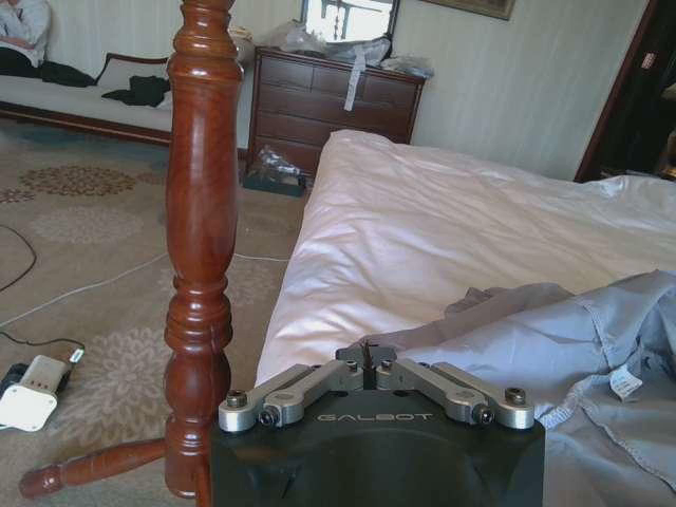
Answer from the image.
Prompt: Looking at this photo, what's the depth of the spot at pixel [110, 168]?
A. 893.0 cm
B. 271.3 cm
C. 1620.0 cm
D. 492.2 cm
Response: B.

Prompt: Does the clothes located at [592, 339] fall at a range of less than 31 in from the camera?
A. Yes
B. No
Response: A.

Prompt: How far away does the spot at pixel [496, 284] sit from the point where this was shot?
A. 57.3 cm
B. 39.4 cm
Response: A.

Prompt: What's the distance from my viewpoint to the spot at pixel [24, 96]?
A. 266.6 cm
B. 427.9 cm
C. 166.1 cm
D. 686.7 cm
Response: A.

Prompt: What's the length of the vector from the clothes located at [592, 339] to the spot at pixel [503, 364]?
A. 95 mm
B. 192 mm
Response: A.

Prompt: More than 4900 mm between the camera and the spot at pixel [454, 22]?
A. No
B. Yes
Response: A.

